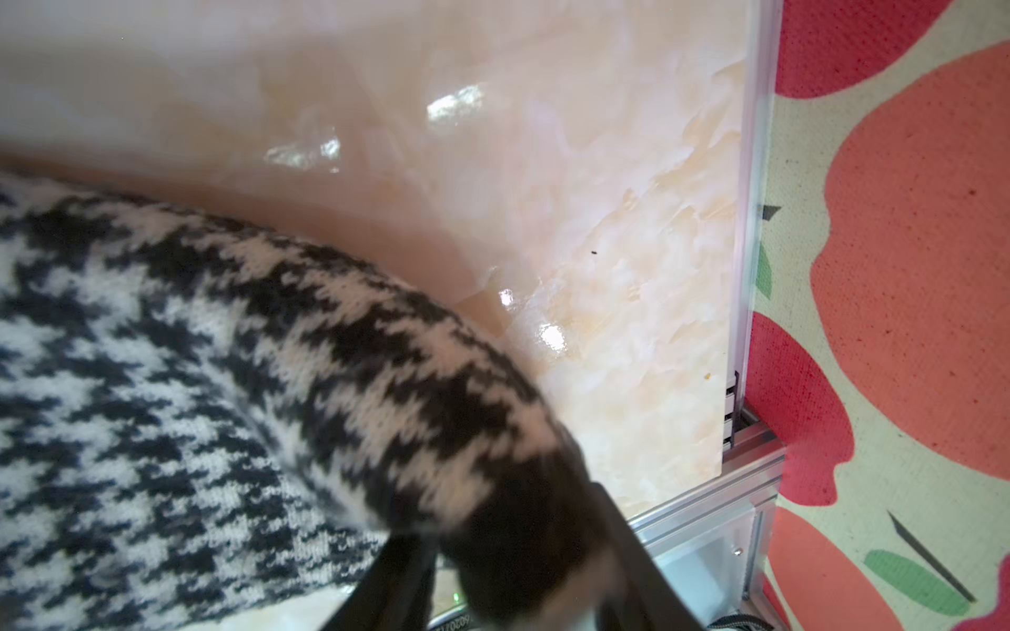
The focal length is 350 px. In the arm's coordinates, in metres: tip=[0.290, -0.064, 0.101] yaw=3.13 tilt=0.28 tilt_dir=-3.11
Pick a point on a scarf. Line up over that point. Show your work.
Scarf: pixel (164, 354)
Where the gripper would land: (456, 335)
Offset right in the picture ~ -0.090 m
Offset up in the picture ~ 0.031 m (measured in the arm's xy plane; from this camera angle, the point appears below the landing spot)
Picture right, in the arm's axes = (cos(yaw), sin(yaw)) = (cos(3.13), sin(3.13)) = (-1.000, 0.012)
Picture up, in the arm's axes = (-sin(yaw), cos(yaw)) = (-0.012, -1.000)
Move = offset right * picture right + offset up * picture up = -0.090 * (-1.000, 0.012) + 0.031 * (-0.012, -1.000) = (0.090, -0.032) m
Target = tip + move = (0.290, -0.064) + (0.090, -0.032) = (0.380, -0.096) m
Length of the move = sqrt(0.090**2 + (-0.032)**2) = 0.096 m
Already lined up (within 0.02 m)? 0.096 >= 0.02, so no
